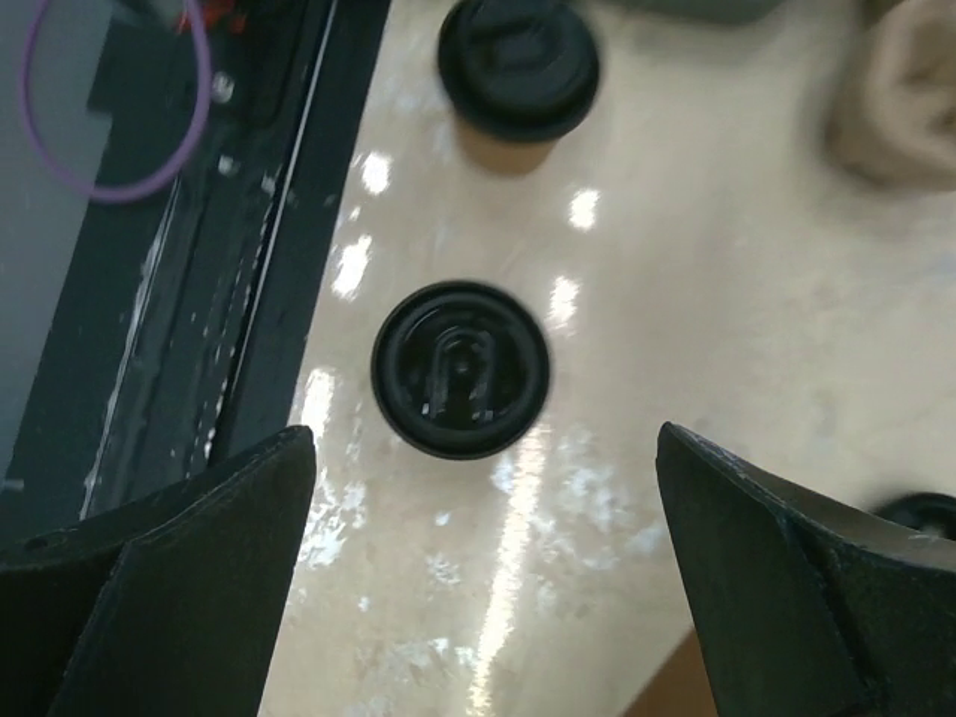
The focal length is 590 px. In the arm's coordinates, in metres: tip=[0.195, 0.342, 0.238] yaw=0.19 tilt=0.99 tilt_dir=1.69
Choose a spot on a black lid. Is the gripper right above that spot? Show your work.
Black lid: at (519, 66)
Spot straight below the gripper: (461, 437)
Error right in the picture ≈ 0.028 m
Error up in the picture ≈ 0.186 m
Picture right, in the arm's axes = (cos(yaw), sin(yaw)) = (cos(0.19), sin(0.19)) = (0.982, 0.189)
Picture up, in the arm's axes = (-sin(yaw), cos(yaw)) = (-0.189, 0.982)
Move = error right · picture right + error up · picture up = 0.028 · (0.982, 0.189) + 0.186 · (-0.189, 0.982) = (-0.008, 0.188) m
Goal = tip + move = (0.195, 0.342) + (-0.008, 0.188) = (0.187, 0.530) m
Distance to move = √((-0.008)² + 0.188²) = 0.188 m
Lined up (within 0.02 m)? 0.188 ≥ 0.02, so no
